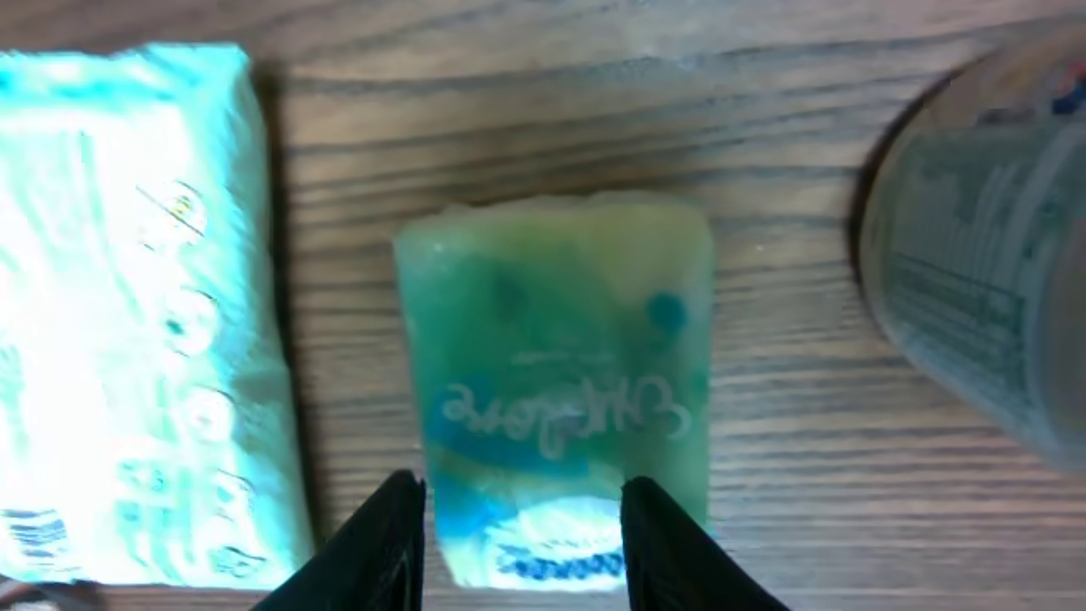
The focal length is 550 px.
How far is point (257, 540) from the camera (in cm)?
11.5
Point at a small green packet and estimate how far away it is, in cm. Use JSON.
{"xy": [552, 374], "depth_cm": 9.1}
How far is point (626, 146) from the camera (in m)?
0.108
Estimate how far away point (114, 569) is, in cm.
12.2
